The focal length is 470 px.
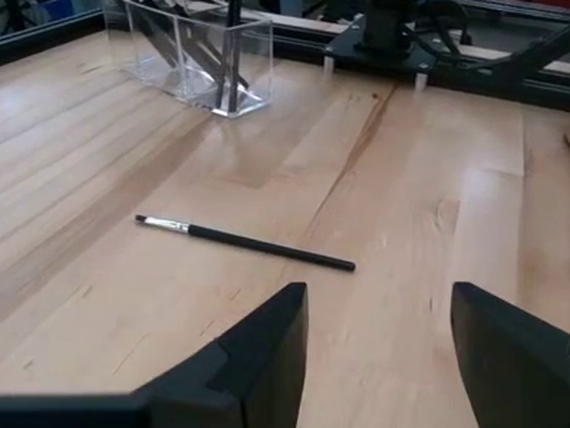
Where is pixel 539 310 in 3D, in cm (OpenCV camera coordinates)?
(14.1, 5.4, 24.2)

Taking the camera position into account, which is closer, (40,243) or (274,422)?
(274,422)

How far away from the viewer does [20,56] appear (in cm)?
53.9

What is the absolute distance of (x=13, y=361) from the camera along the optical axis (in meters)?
0.223

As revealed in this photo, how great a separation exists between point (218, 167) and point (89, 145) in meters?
0.107

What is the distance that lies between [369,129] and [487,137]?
109 mm

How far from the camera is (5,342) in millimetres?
232

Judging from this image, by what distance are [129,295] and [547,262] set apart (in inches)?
9.75

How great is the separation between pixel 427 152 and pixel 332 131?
0.086m

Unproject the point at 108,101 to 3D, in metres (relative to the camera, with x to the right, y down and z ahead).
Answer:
(-0.162, -0.104, 0.455)

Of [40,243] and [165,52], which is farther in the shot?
[165,52]

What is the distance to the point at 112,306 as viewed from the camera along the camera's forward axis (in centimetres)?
25.0

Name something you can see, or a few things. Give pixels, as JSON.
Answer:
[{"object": "clear cup", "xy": [195, 50]}]

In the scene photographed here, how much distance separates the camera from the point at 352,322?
0.781 ft

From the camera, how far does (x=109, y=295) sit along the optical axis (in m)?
0.256

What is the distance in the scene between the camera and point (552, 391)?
0.060m

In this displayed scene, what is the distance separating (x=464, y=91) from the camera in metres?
0.497
